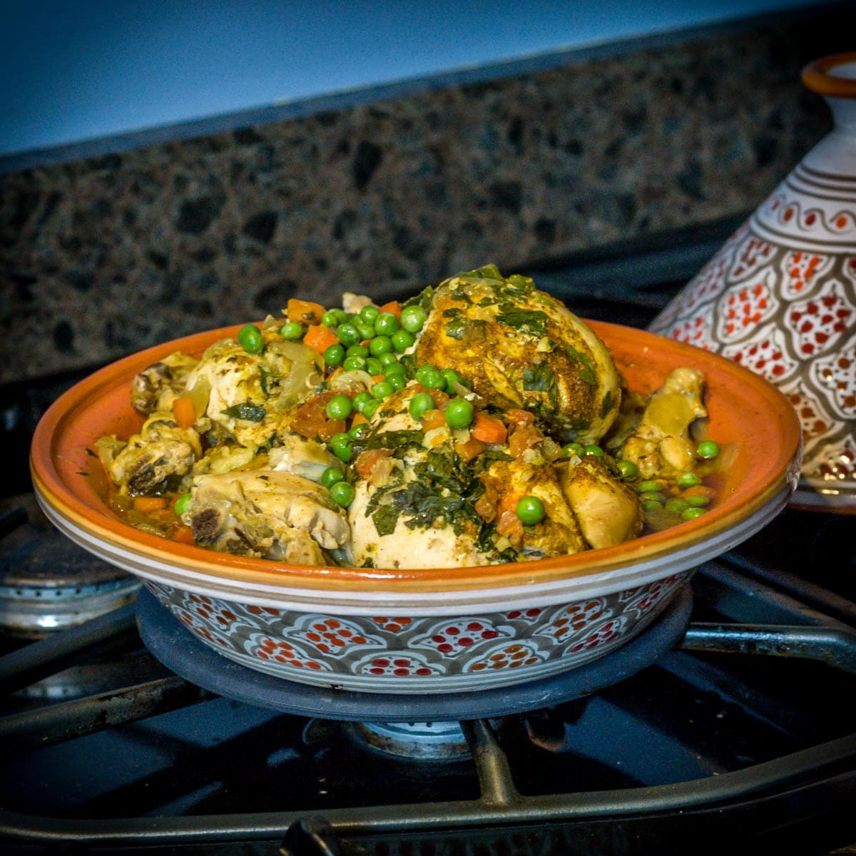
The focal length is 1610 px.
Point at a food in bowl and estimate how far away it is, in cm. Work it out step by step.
Location: (412, 436)
Edges: (95, 445), (712, 441)
Size in the image = √((712 − 95)² + (445 − 441)²) = 617 px
Real size ≈ 25.4 cm
Depth = focal length × real size / size in the image = 1610 × 25.4 / 617 = 66.3 cm
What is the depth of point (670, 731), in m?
0.62
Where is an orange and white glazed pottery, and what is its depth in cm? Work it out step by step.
Location: (426, 600)
Edges: (72, 538), (786, 502)
Size in the image = √((786 − 72)² + (538 − 502)²) = 715 px
Real size ≈ 25.5 cm
Depth = focal length × real size / size in the image = 1610 × 25.5 / 715 = 57.4 cm
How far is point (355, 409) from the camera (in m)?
0.68
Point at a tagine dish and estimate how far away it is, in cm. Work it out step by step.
Location: (418, 481)
Edges: (38, 491), (797, 471)
Size in the image = √((797 − 38)² + (491 − 471)²) = 759 px
Real size ≈ 29.7 cm
Depth = focal length × real size / size in the image = 1610 × 29.7 / 759 = 63.0 cm
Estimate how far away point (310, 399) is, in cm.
69.5
